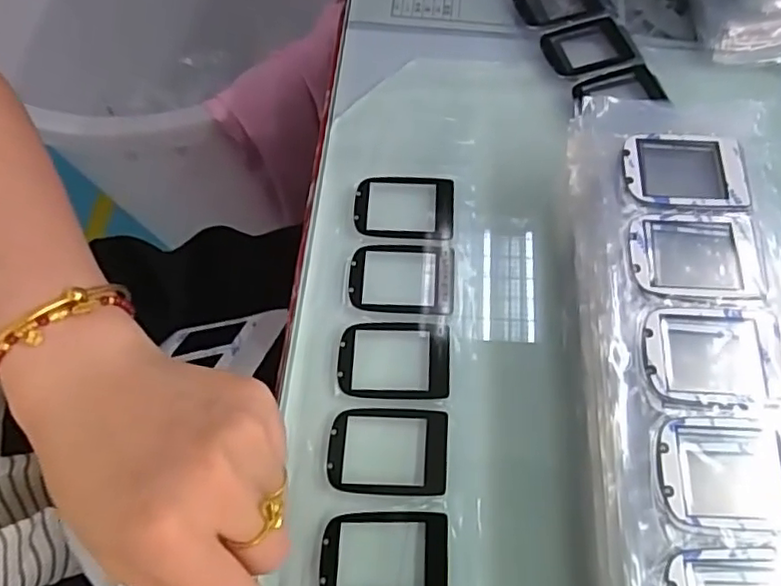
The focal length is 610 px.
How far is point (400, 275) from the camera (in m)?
0.300
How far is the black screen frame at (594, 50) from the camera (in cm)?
36.9
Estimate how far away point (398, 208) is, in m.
0.315
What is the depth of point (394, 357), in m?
0.282
